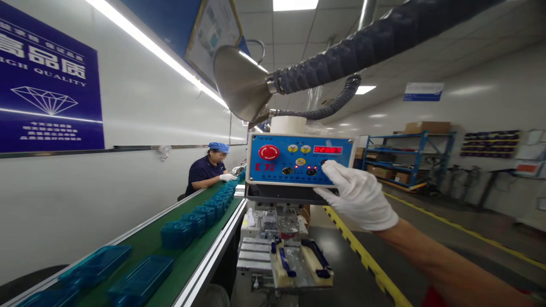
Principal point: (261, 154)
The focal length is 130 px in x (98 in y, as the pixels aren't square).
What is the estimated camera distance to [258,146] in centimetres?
26.6

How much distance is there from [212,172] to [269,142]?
1.302 m

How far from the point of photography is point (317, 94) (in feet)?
8.333

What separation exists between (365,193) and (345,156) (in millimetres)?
94

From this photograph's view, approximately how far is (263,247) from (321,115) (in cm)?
122.4

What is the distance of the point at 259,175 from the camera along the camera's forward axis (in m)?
0.279

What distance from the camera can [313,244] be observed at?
440 millimetres

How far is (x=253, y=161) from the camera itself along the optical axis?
0.274m

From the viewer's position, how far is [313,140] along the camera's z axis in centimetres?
26.0

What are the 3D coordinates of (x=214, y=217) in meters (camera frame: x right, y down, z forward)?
(-0.240, 0.429, 0.681)

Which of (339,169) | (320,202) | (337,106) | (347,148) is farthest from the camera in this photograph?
(337,106)

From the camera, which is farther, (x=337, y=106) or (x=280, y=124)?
(x=337, y=106)

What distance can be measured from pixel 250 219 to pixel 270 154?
1.973ft

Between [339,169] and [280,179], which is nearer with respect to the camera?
[339,169]

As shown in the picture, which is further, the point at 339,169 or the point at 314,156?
the point at 314,156

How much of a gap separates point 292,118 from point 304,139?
0.095m

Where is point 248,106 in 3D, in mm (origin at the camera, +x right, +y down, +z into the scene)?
(-67, -325, 679)

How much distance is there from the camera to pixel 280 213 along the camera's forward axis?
427 mm

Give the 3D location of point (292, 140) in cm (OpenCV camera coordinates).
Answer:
(6.1, -3.6, 26.2)

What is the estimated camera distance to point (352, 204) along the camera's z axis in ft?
0.708

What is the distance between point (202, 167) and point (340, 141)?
1342 millimetres

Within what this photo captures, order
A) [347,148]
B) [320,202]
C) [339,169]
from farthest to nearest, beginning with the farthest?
1. [320,202]
2. [347,148]
3. [339,169]

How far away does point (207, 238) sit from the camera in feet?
1.938
